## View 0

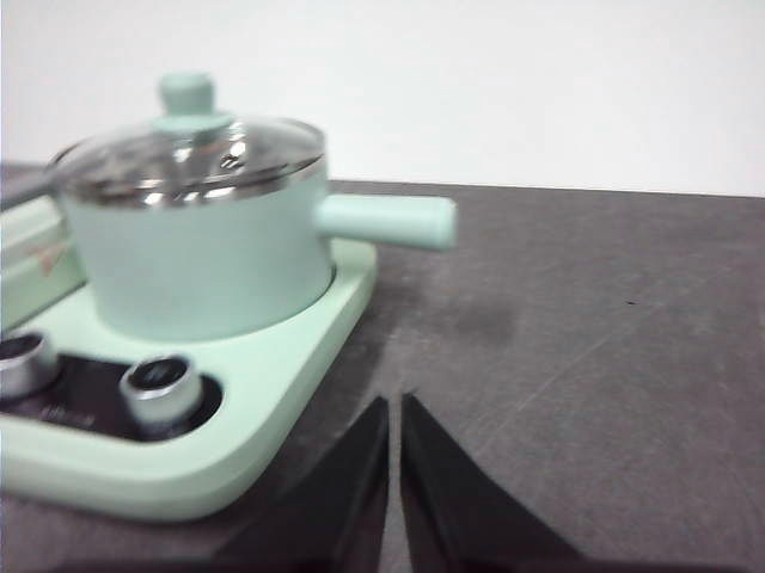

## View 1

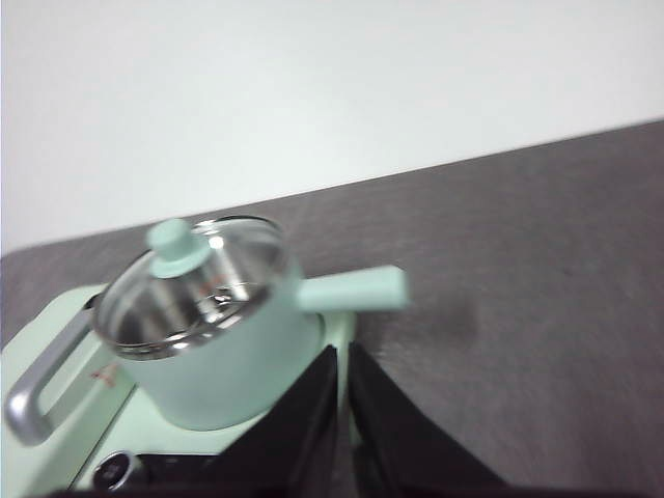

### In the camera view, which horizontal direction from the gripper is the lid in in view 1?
Left.

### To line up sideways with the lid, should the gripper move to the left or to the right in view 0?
Left.

